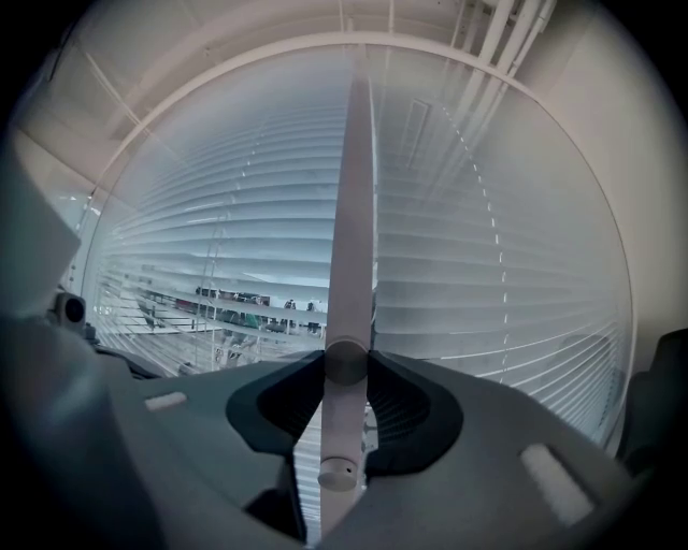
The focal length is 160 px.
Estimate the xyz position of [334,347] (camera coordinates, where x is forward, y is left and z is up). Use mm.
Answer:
(108, 7, -54)

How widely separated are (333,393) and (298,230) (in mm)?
168

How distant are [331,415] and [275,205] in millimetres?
233

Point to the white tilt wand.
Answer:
[349,214]

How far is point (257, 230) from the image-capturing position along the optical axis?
0.623 ft

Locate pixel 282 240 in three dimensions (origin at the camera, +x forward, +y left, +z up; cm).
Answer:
(18.4, 7.5, 3.8)

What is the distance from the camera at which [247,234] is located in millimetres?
190

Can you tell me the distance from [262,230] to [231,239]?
1.99 inches

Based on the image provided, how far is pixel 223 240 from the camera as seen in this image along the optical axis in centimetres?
19.3

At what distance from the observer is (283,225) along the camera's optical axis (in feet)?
0.615

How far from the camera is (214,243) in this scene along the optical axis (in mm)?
192

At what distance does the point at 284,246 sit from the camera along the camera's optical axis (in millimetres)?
183

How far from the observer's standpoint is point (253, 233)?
0.623ft

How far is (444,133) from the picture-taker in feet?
0.671
